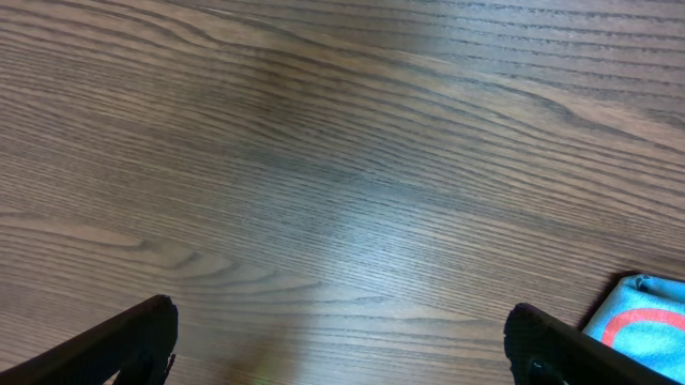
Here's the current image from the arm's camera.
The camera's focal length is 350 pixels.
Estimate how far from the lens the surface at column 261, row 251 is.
Approx. 24.9 centimetres.
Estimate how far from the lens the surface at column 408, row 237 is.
Approx. 23.0 centimetres.
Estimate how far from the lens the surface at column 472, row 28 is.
Approx. 17.2 centimetres.
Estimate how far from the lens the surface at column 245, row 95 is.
Approx. 20.0 centimetres.
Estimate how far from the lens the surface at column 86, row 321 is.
Approx. 30.7 centimetres.
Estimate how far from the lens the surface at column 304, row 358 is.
Approx. 29.5 centimetres.
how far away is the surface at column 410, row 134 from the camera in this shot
Approx. 19.9 centimetres.
